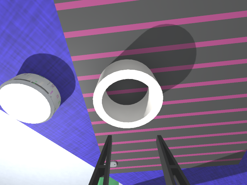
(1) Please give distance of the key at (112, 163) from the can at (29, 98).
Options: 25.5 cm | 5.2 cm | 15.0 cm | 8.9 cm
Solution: 25.5 cm
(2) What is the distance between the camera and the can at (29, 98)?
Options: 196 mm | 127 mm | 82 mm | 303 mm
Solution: 196 mm
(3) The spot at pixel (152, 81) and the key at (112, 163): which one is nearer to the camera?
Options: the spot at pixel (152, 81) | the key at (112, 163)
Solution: the spot at pixel (152, 81)
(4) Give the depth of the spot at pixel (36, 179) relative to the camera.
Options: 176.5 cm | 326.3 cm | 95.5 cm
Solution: 176.5 cm
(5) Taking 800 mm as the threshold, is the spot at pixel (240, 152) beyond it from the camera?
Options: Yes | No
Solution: No
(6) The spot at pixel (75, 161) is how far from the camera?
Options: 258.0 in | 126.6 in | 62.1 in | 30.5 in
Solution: 62.1 in
